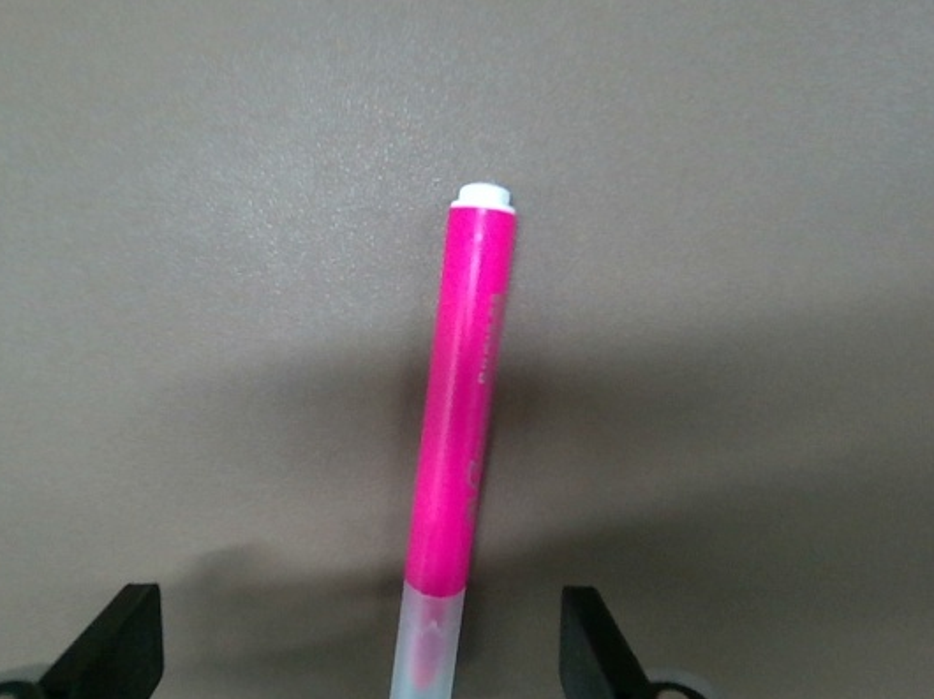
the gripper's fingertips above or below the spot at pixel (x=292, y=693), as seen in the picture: above
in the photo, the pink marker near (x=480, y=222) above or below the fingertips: above
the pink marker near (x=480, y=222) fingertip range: 9 cm
